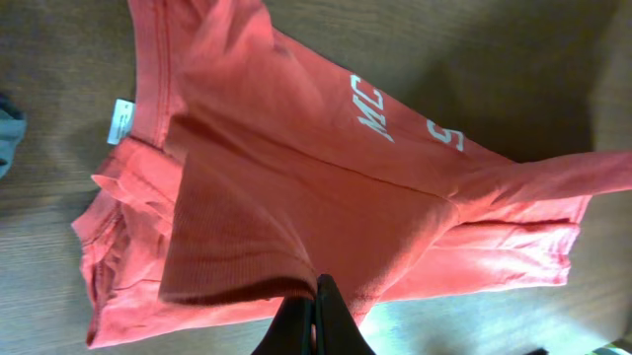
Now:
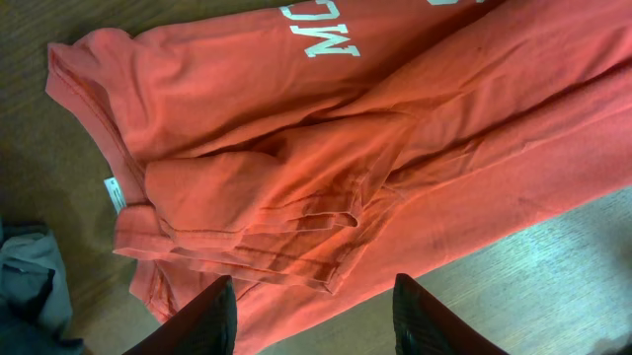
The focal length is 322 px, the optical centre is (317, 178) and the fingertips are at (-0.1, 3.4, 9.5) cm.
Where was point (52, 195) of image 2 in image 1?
[43, 78]
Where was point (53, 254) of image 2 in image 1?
[14, 143]
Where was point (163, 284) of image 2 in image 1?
[115, 230]
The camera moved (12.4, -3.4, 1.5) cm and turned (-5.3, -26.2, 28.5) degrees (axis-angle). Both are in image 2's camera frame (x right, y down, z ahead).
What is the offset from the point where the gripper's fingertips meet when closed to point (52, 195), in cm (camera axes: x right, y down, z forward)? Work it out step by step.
Match in image 1: (43, 78)
Lens distortion: small
Corrected for the turn = (43, 78) rotated by (5.3, 26.2, -28.5) degrees = (213, 155)
Shift in x = 213 - 52 = 161 px
Pixels from centre = 213 - 317 = -104 px
Depth = (focal length × move right - pixels from centre × move ahead) / shift = (322 × 12.4 - (-104) × 1.5) / 161 = (3992.8 - (-156)) / 161 = 4148.8 / 161 = 25.8 cm
Right of the camera ≈ -21.5 cm
Down from the camera ≈ 1.4 cm
Offset = (right, down, depth) - fingertips = (-21.5, 1.4, 25.8) - (-0.1, 3.4, 9.5) = (-21.4, -2.0, 16.3) cm
Is that point where the fingertips would close? no
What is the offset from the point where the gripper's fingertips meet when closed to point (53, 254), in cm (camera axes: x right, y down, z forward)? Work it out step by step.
Match in image 1: (14, 143)
Lens distortion: small
Corrected for the turn = (14, 143) rotated by (5.3, 26.2, -28.5) degrees = (223, 208)
Shift in x = 223 - 53 = 170 px
Pixels from centre = 223 - 317 = -94 px
Depth = (focal length × move right - pixels from centre × move ahead) / shift = (322 × 12.4 - (-94) × 1.5) / 170 = (3992.8 - (-141)) / 170 = 4133.8 / 170 = 24.3 cm
Right of the camera ≈ -20.2 cm
Down from the camera ≈ 5.9 cm
Offset = (right, down, depth) - fingertips = (-20.2, 5.9, 24.3) - (-0.1, 3.4, 9.5) = (-20.1, 2.5, 14.8) cm
Is that point where the fingertips would close? no
